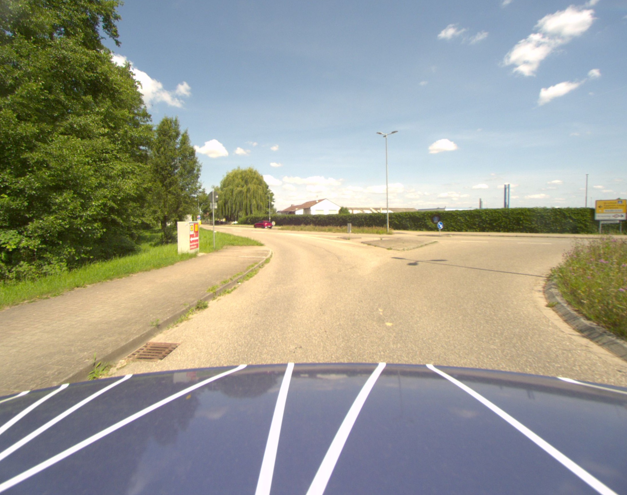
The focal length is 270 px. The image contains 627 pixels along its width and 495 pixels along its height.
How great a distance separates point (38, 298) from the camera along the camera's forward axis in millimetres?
5060

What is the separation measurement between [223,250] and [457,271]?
11.3 metres

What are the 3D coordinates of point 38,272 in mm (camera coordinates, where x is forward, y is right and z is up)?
(7139, -7893, -728)

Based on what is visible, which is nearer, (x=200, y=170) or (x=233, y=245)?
(x=233, y=245)

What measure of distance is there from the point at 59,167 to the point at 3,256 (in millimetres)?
3003

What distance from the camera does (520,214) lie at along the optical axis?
28.4 m

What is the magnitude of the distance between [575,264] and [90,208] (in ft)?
42.6

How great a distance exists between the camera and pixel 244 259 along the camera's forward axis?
38.2 feet

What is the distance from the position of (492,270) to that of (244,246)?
44.7ft

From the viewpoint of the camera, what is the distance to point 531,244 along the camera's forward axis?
16850 mm

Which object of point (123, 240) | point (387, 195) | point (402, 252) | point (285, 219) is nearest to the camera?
point (402, 252)

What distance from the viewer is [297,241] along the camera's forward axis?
22.6 meters

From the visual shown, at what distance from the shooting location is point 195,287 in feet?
21.9

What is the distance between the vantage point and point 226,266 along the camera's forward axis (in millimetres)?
9671

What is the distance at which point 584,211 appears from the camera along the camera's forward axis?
26096mm

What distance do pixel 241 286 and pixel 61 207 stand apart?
6.14 metres

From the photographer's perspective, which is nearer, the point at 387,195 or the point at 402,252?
the point at 402,252

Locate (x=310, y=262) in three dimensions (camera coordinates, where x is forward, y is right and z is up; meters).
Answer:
(11.37, -0.20, -0.59)

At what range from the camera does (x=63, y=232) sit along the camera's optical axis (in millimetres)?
7855

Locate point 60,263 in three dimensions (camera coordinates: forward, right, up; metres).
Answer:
(7.53, -7.64, -0.50)

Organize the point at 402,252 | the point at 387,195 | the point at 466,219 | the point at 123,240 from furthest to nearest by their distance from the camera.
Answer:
1. the point at 466,219
2. the point at 387,195
3. the point at 123,240
4. the point at 402,252

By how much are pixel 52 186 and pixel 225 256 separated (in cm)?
645

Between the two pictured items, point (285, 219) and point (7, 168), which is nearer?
point (7, 168)
